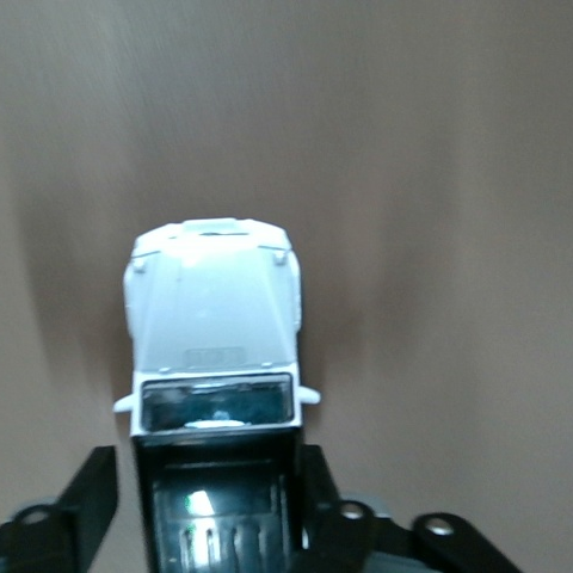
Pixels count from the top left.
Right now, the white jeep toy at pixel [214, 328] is 6.5 cm from the gripper tips.
